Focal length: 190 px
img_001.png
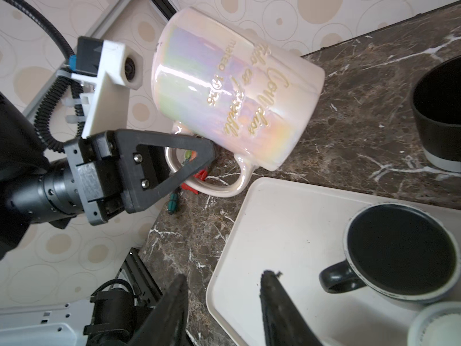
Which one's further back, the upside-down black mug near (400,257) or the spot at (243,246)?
spot at (243,246)
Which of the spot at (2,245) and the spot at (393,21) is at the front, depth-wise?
spot at (2,245)
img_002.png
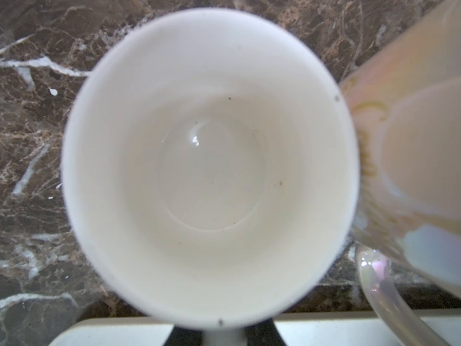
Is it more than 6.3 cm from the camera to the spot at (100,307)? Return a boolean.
true
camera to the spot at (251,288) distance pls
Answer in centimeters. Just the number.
5.7
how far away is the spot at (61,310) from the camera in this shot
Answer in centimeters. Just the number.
13.9
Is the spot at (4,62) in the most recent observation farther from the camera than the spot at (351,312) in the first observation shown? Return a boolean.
false
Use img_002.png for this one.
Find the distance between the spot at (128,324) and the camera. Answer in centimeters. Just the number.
13.1
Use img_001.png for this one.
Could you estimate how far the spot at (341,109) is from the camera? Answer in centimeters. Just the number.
39.8
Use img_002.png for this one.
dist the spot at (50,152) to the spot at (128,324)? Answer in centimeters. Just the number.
12.9
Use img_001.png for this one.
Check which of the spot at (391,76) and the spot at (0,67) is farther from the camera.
spot at (0,67)
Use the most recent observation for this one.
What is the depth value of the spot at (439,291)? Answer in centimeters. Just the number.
14.6
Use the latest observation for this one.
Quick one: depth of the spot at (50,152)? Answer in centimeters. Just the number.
13.9
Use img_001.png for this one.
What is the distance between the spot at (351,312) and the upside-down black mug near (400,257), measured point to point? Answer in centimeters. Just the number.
12.1
